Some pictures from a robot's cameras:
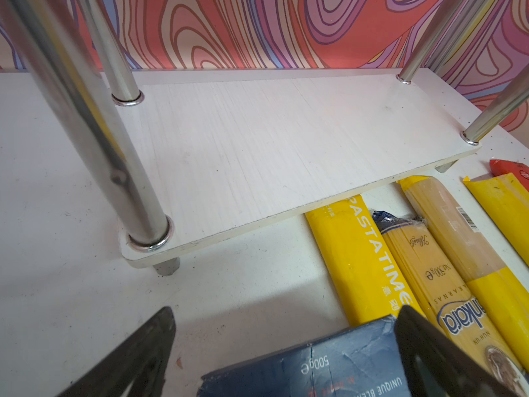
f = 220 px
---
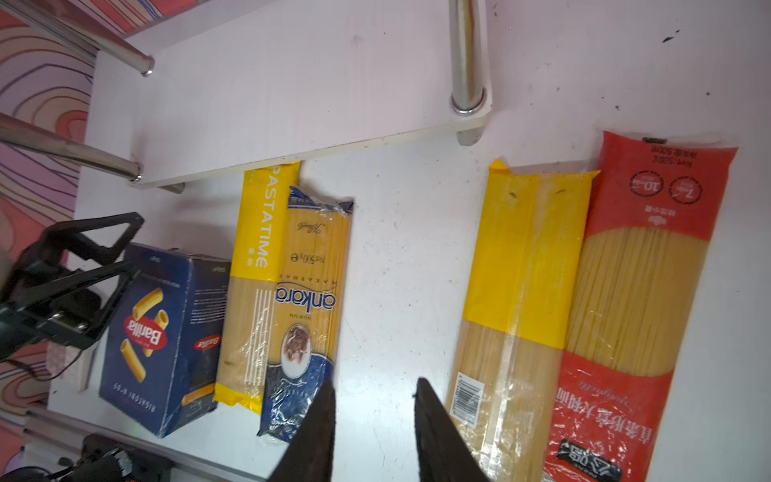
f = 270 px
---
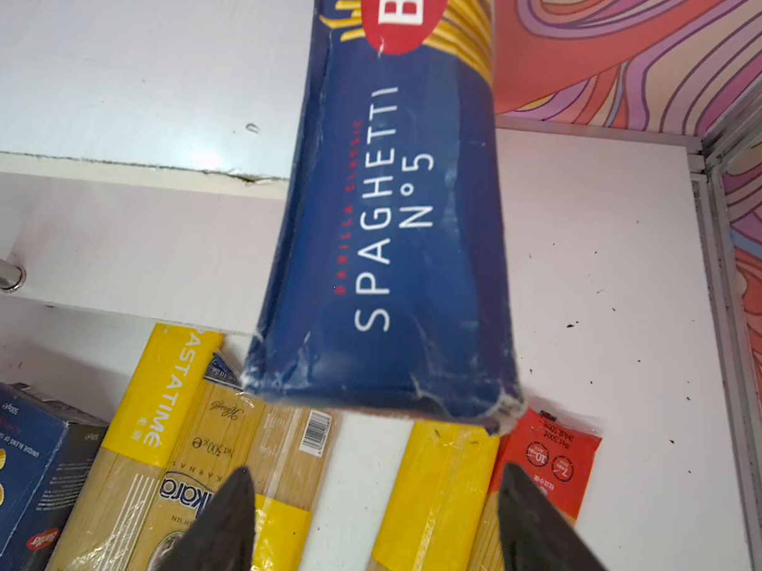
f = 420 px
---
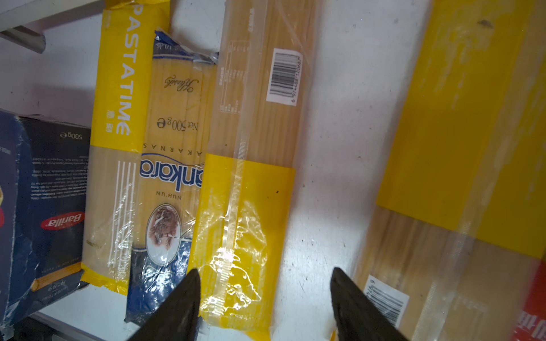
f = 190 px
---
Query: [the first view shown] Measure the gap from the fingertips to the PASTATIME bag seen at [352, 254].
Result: 16.3 cm
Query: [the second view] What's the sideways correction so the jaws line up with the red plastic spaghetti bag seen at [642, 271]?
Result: 22.0 cm right
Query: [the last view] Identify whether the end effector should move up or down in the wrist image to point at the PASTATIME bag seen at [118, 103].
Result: Up
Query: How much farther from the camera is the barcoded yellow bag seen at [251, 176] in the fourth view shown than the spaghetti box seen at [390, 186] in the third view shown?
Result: 4.6 cm
